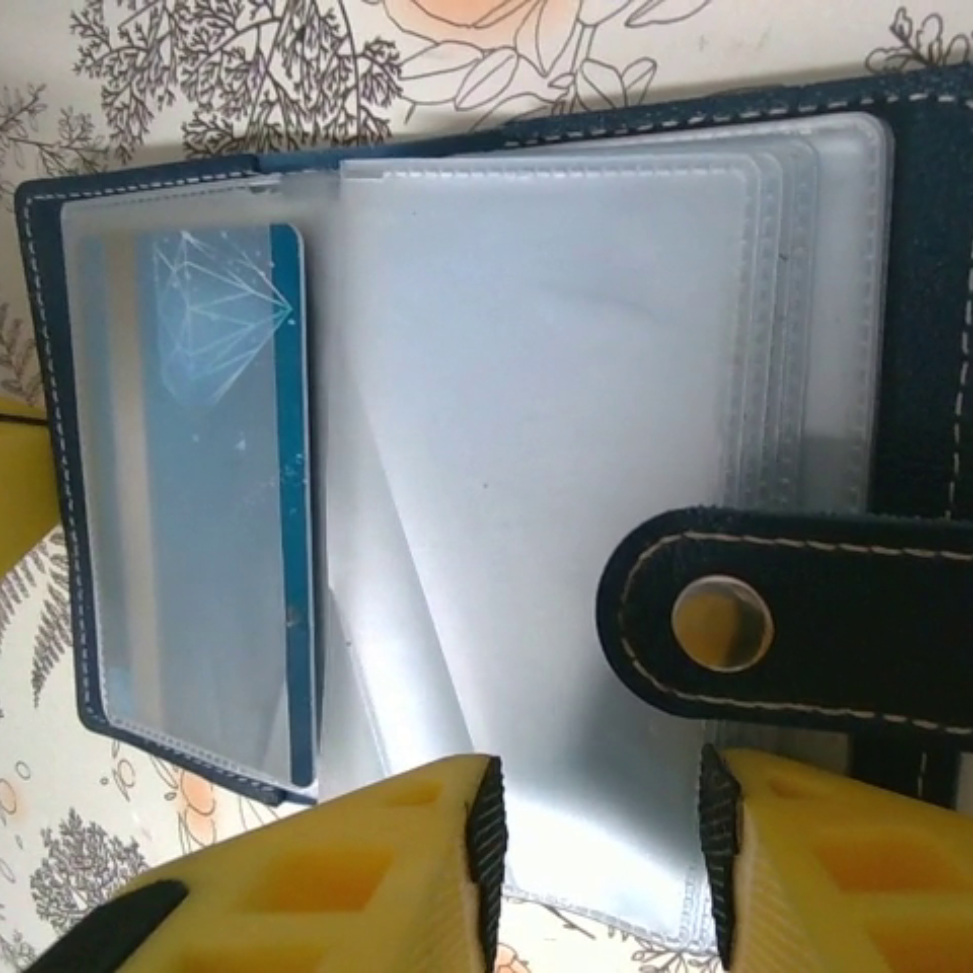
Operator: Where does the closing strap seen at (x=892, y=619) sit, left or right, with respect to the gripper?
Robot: right
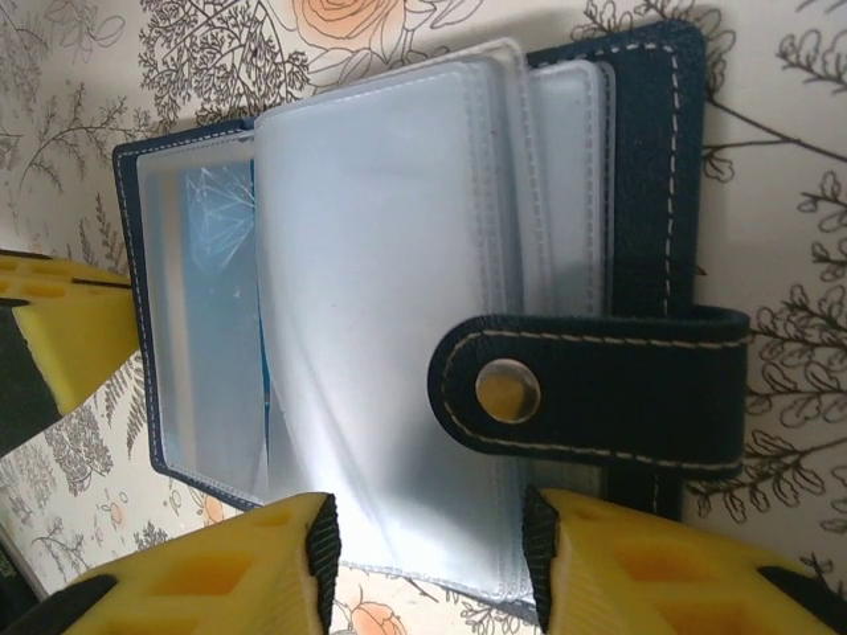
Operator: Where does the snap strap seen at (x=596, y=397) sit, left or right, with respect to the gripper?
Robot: right
